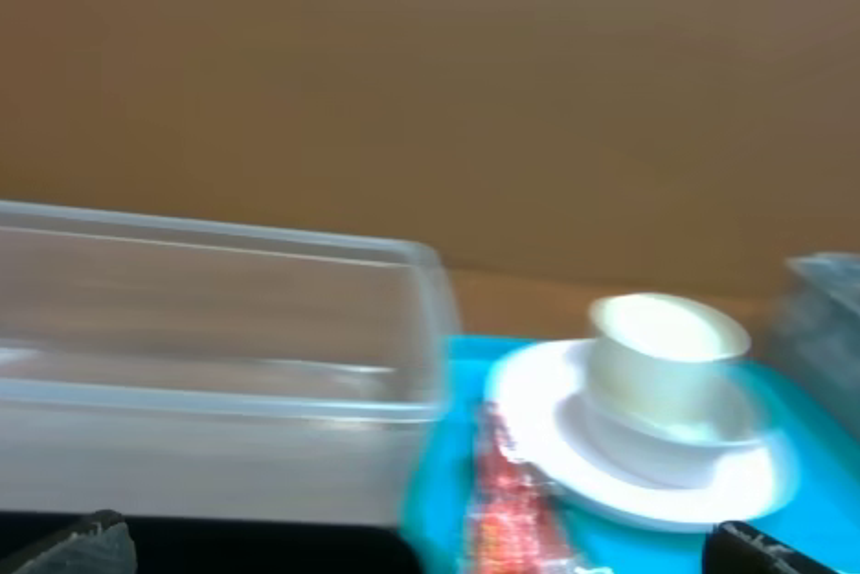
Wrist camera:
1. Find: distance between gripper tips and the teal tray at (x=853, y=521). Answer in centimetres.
39
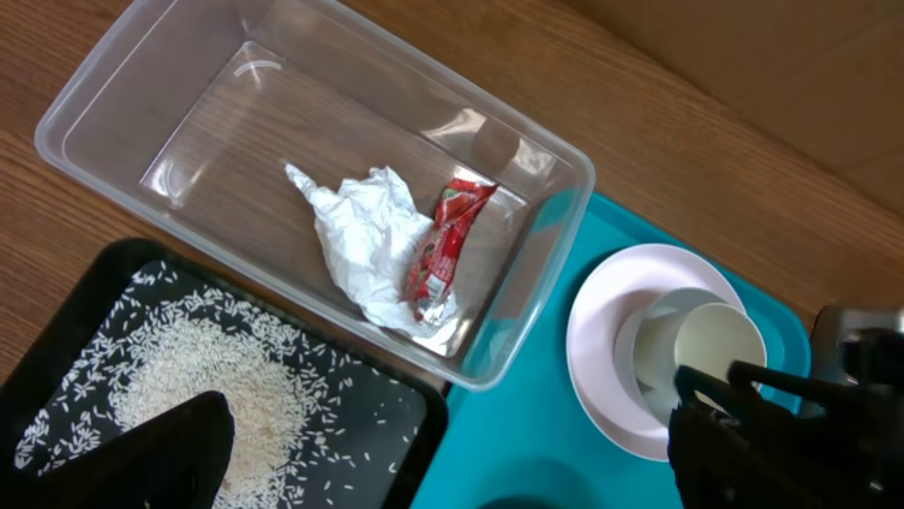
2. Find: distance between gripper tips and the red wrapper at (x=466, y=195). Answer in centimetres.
31
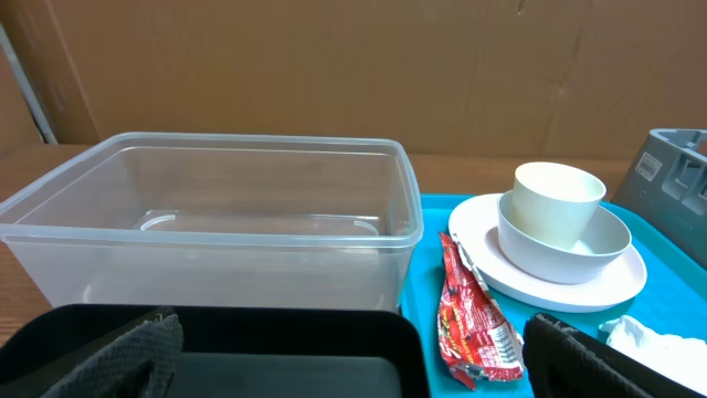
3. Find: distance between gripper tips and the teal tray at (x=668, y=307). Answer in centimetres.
37
